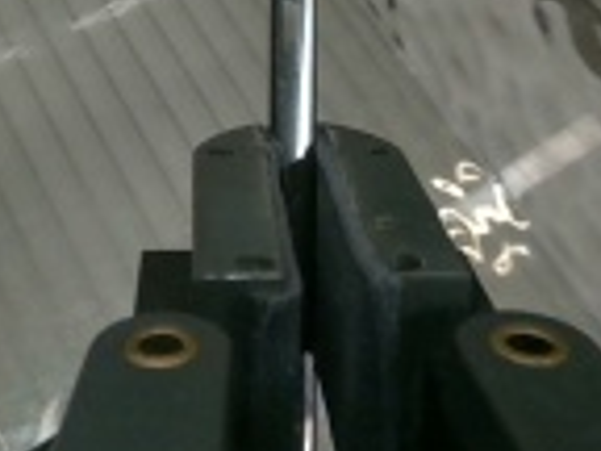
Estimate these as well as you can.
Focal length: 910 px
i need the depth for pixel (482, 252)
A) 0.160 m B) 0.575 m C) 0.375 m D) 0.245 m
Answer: D
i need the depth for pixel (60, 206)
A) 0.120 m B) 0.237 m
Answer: B
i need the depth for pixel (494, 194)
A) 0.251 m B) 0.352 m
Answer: A
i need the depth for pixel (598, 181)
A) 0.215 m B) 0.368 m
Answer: A
